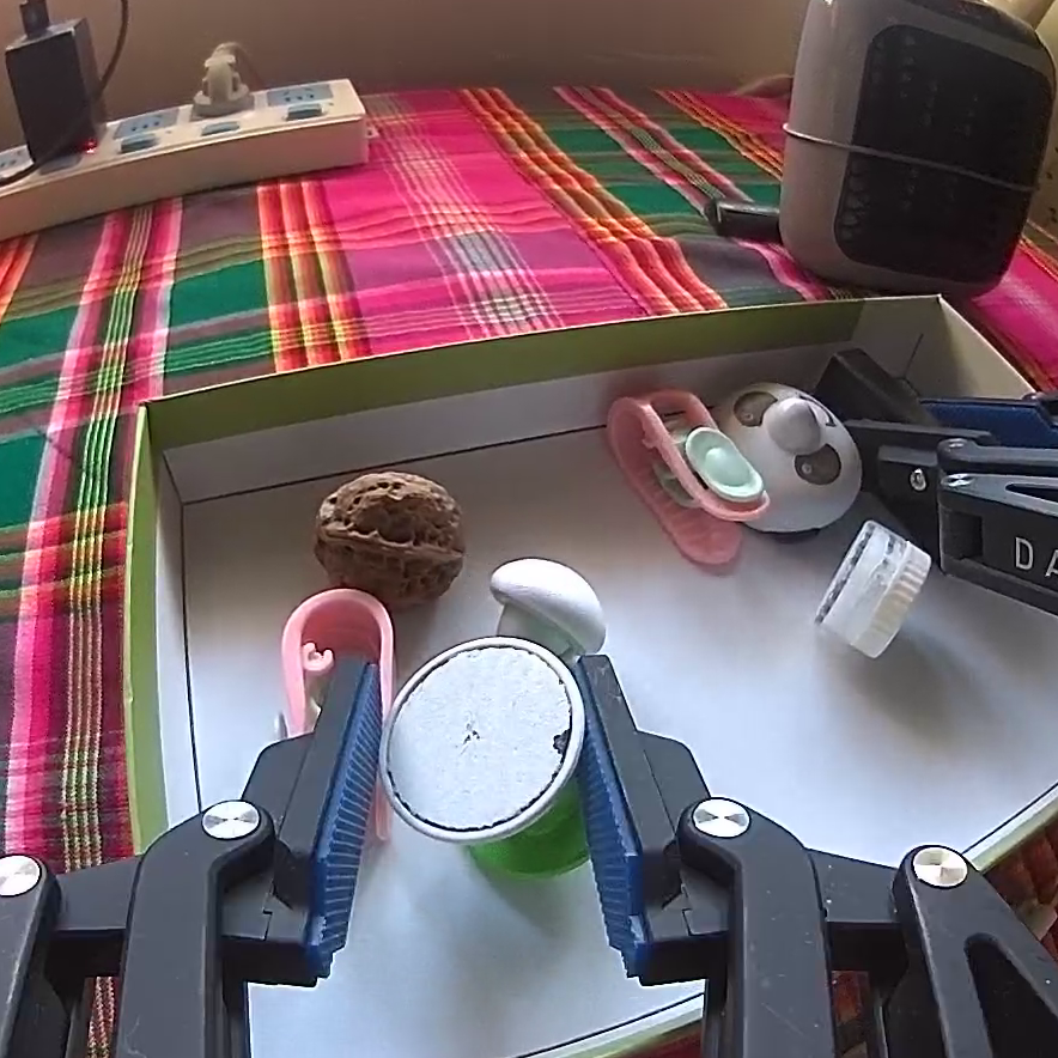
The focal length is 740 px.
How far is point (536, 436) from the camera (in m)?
0.195
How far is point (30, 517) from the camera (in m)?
0.178
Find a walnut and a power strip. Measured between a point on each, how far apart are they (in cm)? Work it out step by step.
Walnut: at (387, 527), depth ≈ 14.5 cm
Power strip: at (306, 127), depth ≈ 30.9 cm
Gap in the image plane ≈ 18.6 cm
Depth gap = 30.9 - 14.5 = 16.4 cm
Total distance = sqrt(gap in the image plane^2 + depth gap^2) = sqrt(18.6^2 + 16.4^2) = 24.8 cm
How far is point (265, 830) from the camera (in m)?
0.075
